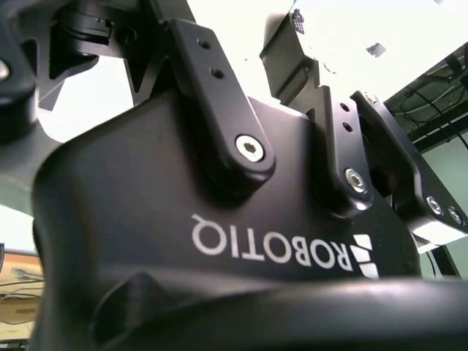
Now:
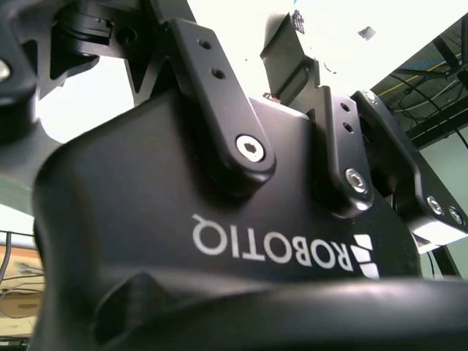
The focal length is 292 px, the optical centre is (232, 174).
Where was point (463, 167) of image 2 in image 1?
[465, 170]
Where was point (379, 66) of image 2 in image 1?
[387, 82]
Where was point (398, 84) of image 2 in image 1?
hidden
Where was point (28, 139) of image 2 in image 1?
on the gripper
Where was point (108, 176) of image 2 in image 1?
on the gripper
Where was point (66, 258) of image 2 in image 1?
on the gripper
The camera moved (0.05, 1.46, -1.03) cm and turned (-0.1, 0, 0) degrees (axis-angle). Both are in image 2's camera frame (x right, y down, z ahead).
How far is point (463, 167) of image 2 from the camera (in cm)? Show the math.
Match in image 1: (465, 170)
Lens distortion: too large to triangulate
Depth: about 122.5 cm
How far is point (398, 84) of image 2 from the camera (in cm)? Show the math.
Match in image 1: hidden, so can't triangulate
Depth: about 122.1 cm
